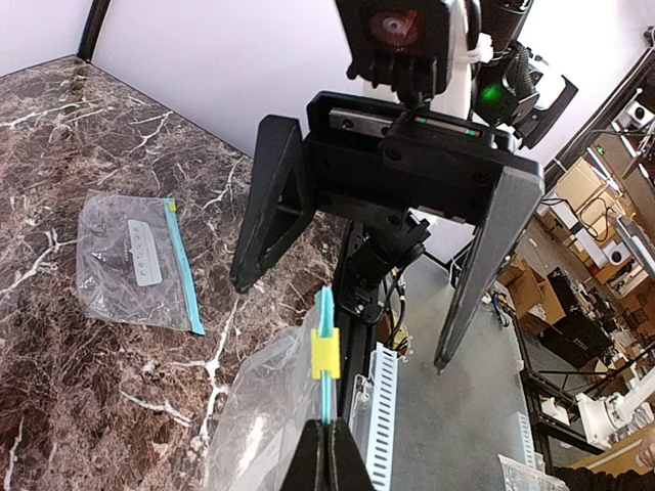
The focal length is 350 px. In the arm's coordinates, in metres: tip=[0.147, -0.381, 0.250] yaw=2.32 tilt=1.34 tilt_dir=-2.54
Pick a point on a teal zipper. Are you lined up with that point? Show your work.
Teal zipper: at (169, 204)
Where the gripper would land if it went straight down: below the image
Gap right in the image ≈ -0.103 m
Gap up in the image ≈ 0.340 m
Image right, in the arm's axes = (cos(yaw), sin(yaw)) = (cos(2.32), sin(2.32)) = (-0.681, 0.732)
Image up, in the arm's axes = (-sin(yaw), cos(yaw)) = (-0.732, -0.681)
Move = gap right · image right + gap up · image up = -0.103 · (-0.681, 0.732) + 0.340 · (-0.732, -0.681) = (-0.179, -0.307) m
Target = tip + move = (0.147, -0.381) + (-0.179, -0.307) = (-0.032, -0.688) m
Length of the move = √((-0.179)² + (-0.307)²) = 0.355 m
Lined up (within 0.02 m)? 0.355 ≥ 0.02, so no
